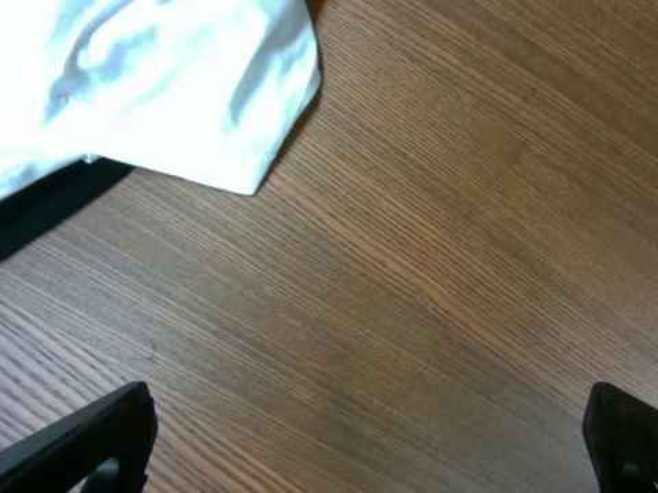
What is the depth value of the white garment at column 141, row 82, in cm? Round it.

Estimated at 20 centimetres.

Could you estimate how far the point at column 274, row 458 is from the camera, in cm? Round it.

24 centimetres.

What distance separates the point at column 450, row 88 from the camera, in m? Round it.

It's about 0.22 metres away.

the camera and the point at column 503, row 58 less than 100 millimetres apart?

No

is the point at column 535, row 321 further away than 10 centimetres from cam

Yes

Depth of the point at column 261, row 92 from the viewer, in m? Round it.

Looks like 0.21 metres.

